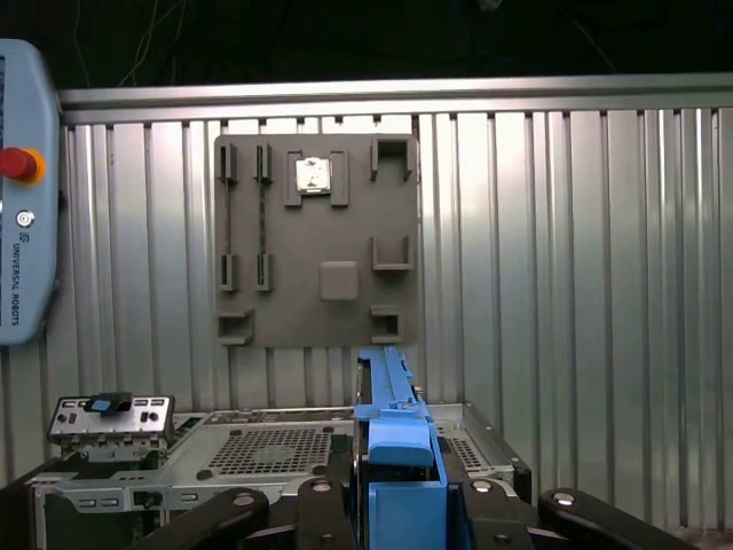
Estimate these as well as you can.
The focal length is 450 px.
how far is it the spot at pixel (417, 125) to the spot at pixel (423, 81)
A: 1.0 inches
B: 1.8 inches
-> B: 1.8 inches
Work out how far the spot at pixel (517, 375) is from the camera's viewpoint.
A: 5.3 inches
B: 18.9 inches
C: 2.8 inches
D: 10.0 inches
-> B: 18.9 inches
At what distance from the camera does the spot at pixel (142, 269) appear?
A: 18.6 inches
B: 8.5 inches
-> A: 18.6 inches
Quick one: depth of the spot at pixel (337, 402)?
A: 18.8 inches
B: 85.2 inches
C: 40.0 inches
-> A: 18.8 inches
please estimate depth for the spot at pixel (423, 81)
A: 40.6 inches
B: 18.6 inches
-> B: 18.6 inches
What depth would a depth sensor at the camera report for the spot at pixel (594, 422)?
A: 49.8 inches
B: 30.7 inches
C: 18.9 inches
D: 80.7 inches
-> C: 18.9 inches
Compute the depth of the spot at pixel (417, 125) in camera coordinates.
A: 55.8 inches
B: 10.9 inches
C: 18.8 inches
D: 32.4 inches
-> C: 18.8 inches
